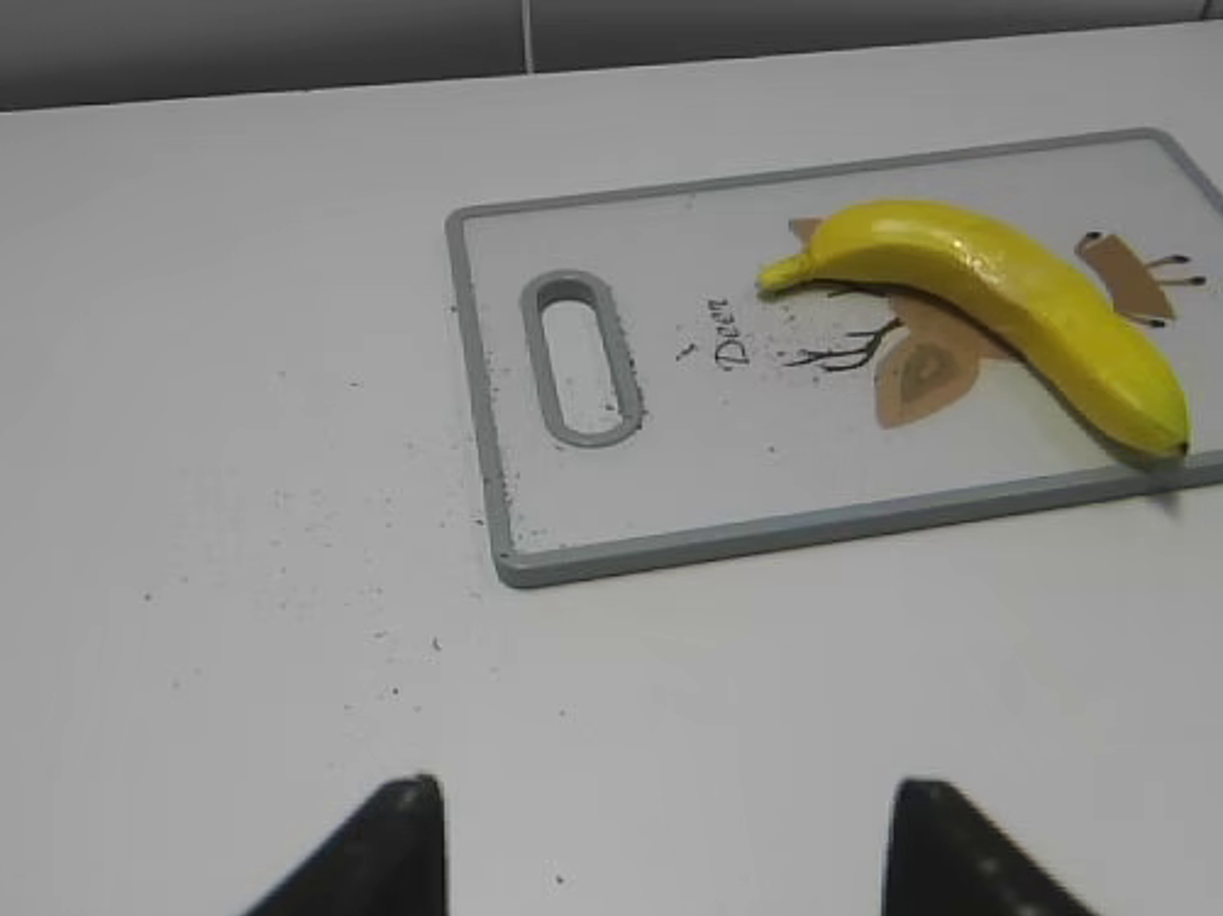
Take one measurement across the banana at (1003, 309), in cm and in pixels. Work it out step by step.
True size ≈ 15.9 cm
Opposite edges: (819, 230), (1180, 385)
Apparent size = √((1180 - 819)² + (385 - 230)²) = 393 px
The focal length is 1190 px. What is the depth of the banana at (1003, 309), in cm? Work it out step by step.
Distance from the camera = focal length · true size / apparent size = 1190 · 15.9 / 393 = 48.1 cm
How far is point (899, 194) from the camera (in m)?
0.57
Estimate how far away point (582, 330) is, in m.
0.51
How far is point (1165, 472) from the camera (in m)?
0.46
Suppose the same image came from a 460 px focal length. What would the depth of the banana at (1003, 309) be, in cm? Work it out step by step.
Distance from the camera = focal length · true size / apparent size = 460 · 15.9 / 393 = 18.6 cm
